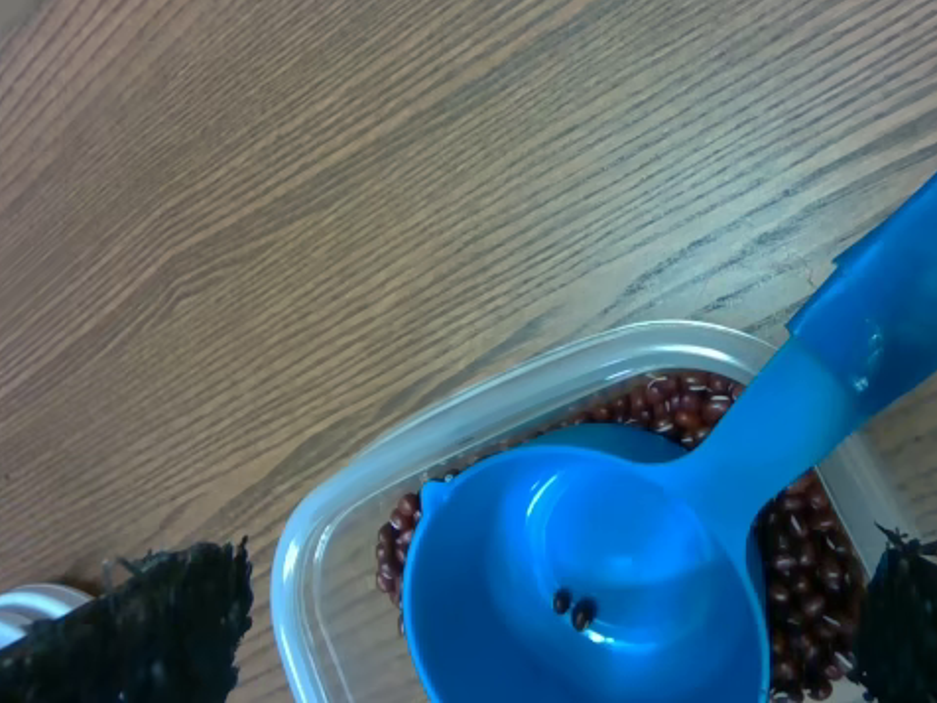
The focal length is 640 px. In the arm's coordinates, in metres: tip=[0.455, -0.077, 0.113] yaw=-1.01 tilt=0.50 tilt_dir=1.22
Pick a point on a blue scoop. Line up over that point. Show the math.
Blue scoop: at (589, 522)
Spot straight below the gripper: (683, 440)
Gap right in the picture: about -0.022 m
Gap up in the picture: about -0.019 m
Picture right, in the arm's axes = (cos(yaw), sin(yaw)) = (cos(-1.01), sin(-1.01)) = (0.532, -0.847)
Picture up, in the arm's axes = (-sin(yaw), cos(yaw)) = (0.847, 0.532)
Move = gap right * picture right + gap up * picture up = -0.022 * (0.532, -0.847) + (-0.019) * (0.847, 0.532) = (-0.028, 0.009) m
Target = tip + move = (0.455, -0.077) + (-0.028, 0.009) = (0.427, -0.068) m
Length of the move = sqrt((-0.028)^2 + 0.009^2) = 0.029 m
Lined up already (within 0.02 m)? 0.029 >= 0.02, so no
